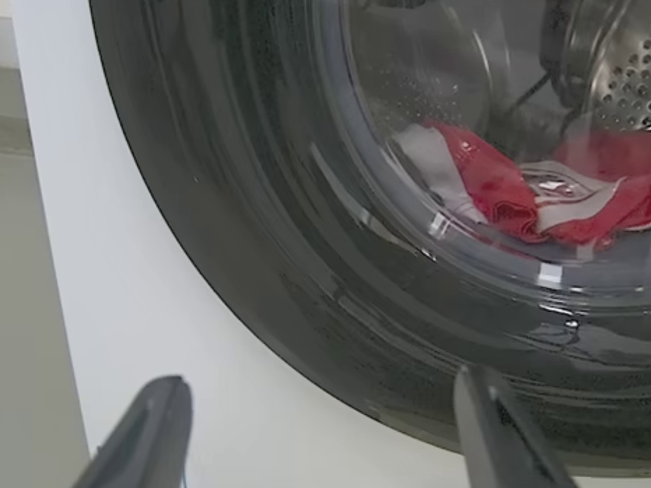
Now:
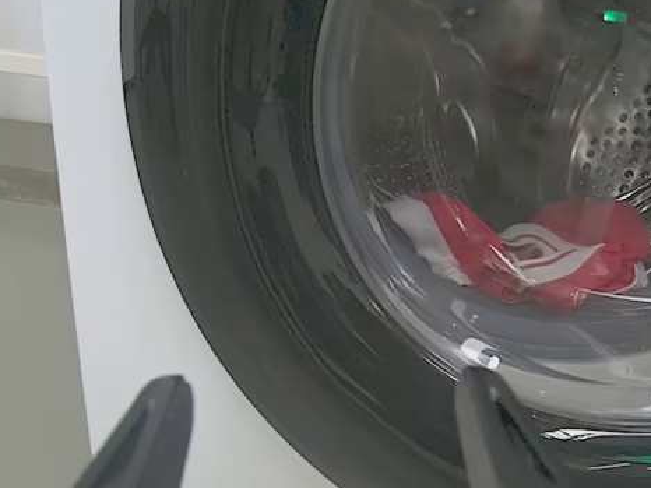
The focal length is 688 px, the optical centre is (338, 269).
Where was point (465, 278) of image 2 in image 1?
[482, 217]
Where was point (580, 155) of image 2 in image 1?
[601, 88]
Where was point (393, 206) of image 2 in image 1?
[403, 137]
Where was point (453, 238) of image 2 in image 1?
[468, 174]
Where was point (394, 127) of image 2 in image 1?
[402, 53]
